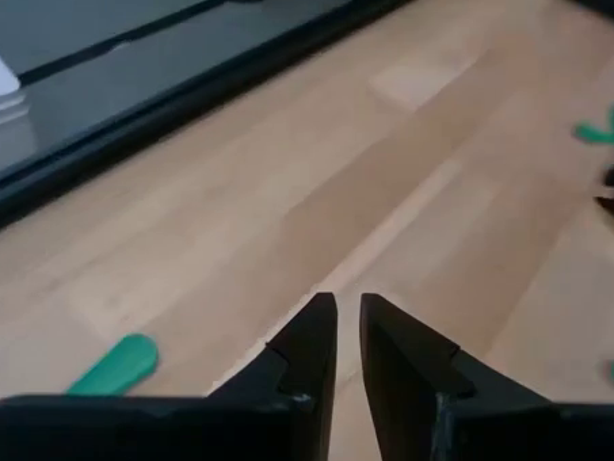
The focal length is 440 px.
The image puts the spot at 119,52 at a depth of 66.7 inches.
The camera is separated from the spot at 217,65 by 13.5 inches.
The distance from the camera to the spot at 14,185 is 9.1 inches.
Of the spot at 541,31 and the spot at 555,396, the more remote from the camera is the spot at 541,31.
Relative to the camera, the spot at 530,209 sits at a depth of 12.4 inches.
distance from the spot at 49,328 to the spot at 555,396 is roughly 10.3 inches
Straight-line distance, the spot at 217,65 to the spot at 530,209: 10.1 inches.
The spot at 49,328 appears at a camera distance of 8.2 inches.
